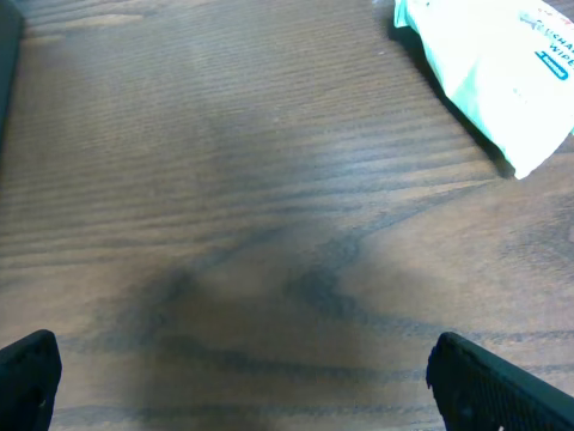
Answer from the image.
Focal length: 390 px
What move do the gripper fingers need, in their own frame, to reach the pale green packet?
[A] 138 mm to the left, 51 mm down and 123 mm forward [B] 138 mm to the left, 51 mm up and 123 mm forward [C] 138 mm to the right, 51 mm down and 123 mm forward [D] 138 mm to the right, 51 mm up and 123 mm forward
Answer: [D]
